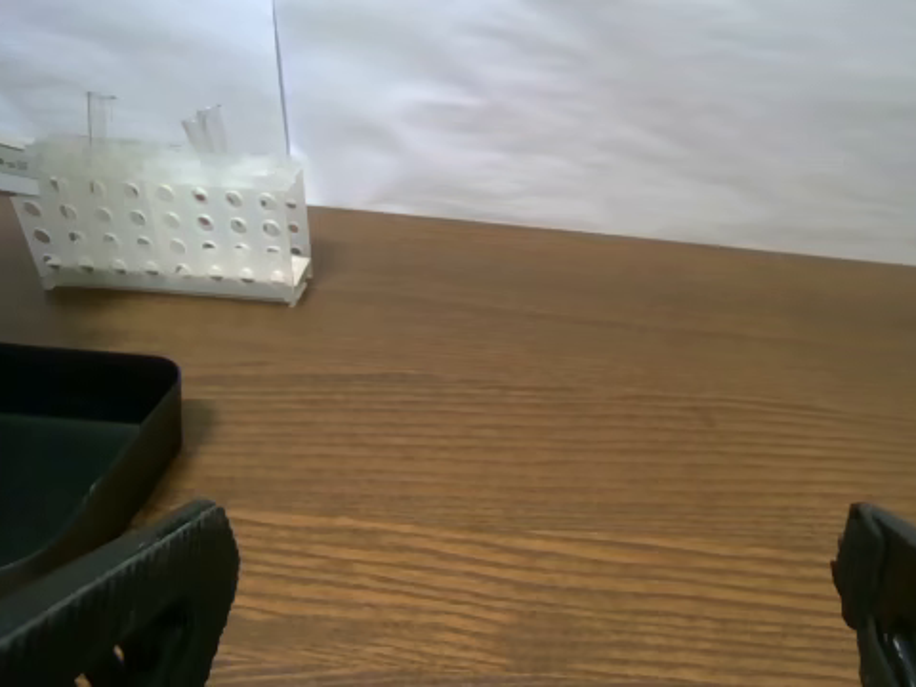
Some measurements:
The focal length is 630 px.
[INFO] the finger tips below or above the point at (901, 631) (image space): Above.
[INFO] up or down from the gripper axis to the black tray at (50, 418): Down.
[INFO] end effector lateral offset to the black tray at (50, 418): Left by 26.5 cm.
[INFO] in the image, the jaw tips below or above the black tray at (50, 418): Below.
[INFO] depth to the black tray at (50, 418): 33.6 cm.
